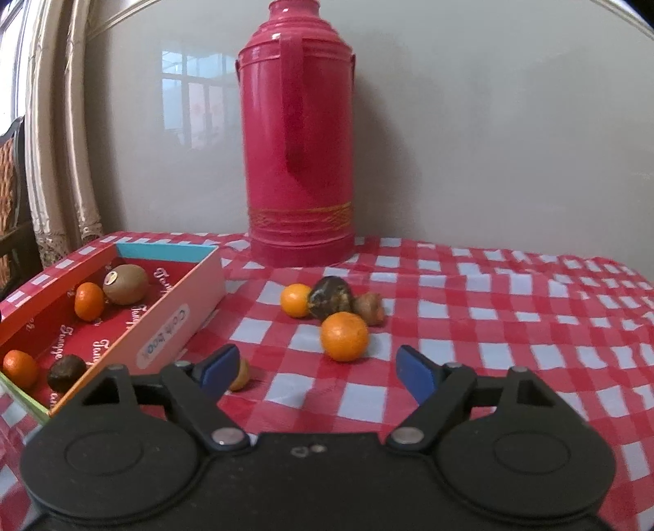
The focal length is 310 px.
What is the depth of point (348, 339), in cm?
22.1
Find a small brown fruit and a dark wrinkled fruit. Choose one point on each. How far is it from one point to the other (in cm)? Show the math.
Small brown fruit: at (368, 306), depth ≈ 26.6 cm
Dark wrinkled fruit: at (330, 295), depth ≈ 26.6 cm
Offset across the image ≈ 3.5 cm
Depth offset = 26.6 − 26.6 = 0.0 cm
Straight-line distance = √(offset across the image² + depth offset²) = √(3.5² + 0.0²) = 3.5 cm
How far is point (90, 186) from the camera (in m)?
0.543
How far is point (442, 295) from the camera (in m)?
0.315
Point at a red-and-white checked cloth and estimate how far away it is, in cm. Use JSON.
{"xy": [573, 320], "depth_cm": 25.4}
